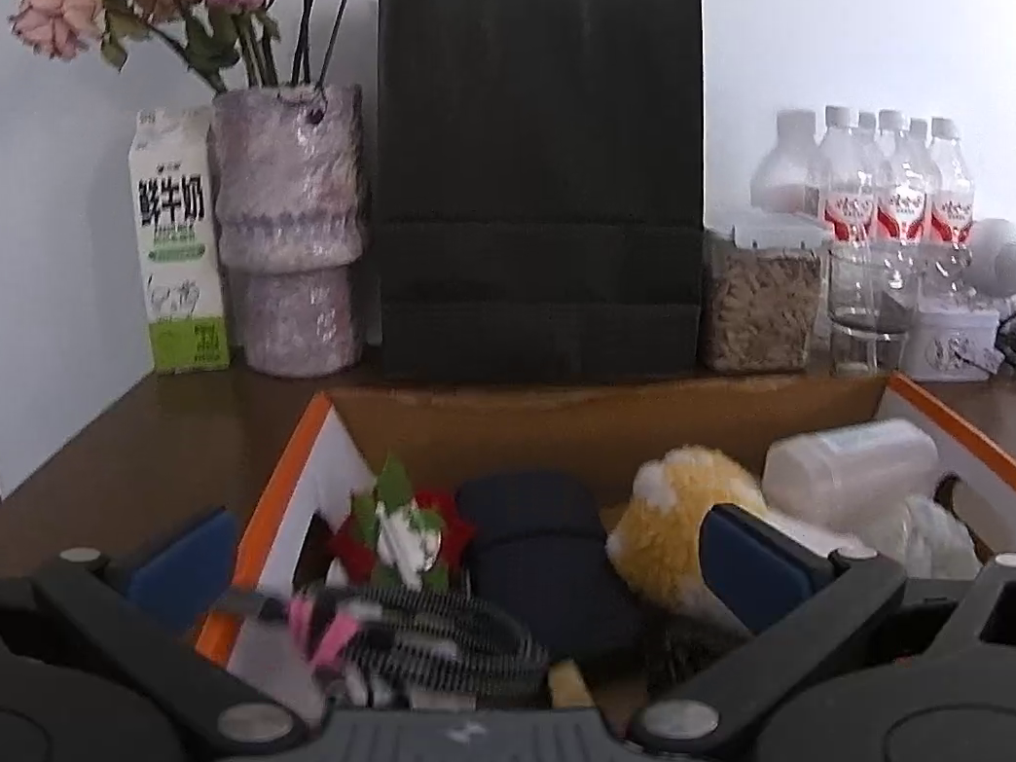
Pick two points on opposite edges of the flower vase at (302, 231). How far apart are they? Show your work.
Physical size ≈ 12.1 cm
Opposite edges: (221, 234), (364, 229)
Size in pixels = √((364 − 221)² + (234 − 229)²) = 143 px
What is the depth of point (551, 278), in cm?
57.2
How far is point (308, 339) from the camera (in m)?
0.61
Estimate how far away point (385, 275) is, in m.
0.58
